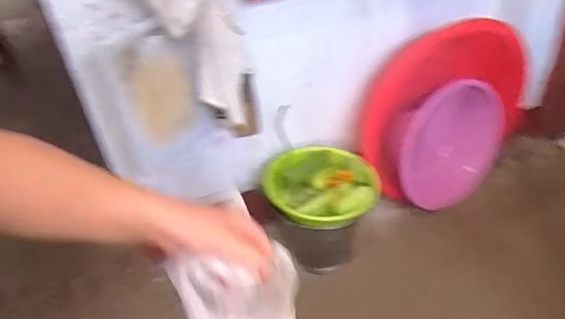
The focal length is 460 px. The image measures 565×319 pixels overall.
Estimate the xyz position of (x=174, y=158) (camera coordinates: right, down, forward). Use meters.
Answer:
(-0.364, -0.004, 1.536)

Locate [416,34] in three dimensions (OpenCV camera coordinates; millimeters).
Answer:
(453, -423, 1557)

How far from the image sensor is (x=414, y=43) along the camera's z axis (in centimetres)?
151.3

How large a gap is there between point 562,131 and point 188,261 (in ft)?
6.499

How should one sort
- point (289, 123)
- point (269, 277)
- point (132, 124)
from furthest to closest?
point (289, 123)
point (132, 124)
point (269, 277)

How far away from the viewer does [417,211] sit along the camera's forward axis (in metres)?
1.687

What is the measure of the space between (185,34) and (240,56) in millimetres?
157

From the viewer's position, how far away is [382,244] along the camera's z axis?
1.628m

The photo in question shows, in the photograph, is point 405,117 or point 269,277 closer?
point 269,277

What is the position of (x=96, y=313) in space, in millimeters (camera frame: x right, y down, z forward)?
(-610, 503, 1501)

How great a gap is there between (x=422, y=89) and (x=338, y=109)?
0.298m

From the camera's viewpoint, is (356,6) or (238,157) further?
(238,157)

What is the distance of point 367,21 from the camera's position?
1.415 metres

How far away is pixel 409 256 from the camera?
62.11 inches

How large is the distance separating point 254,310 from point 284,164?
0.985 metres

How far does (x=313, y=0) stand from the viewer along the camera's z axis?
1276 millimetres

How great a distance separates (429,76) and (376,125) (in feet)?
0.782

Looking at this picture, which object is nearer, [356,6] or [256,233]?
[256,233]

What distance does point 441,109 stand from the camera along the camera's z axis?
1.615m

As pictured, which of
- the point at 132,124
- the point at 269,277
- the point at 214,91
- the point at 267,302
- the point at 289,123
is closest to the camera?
the point at 269,277

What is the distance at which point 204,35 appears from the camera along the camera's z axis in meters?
1.145

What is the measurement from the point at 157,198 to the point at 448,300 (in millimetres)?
1265

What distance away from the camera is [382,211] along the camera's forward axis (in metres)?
1.695
